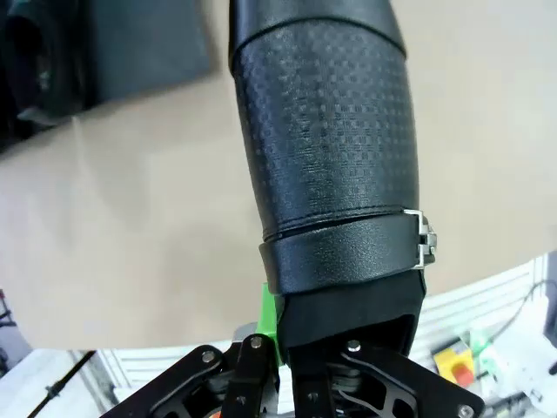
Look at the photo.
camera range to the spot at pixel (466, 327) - 567 mm
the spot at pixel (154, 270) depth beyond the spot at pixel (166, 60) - 118 mm
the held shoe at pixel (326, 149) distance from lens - 98 mm
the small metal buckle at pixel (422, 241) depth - 107 mm
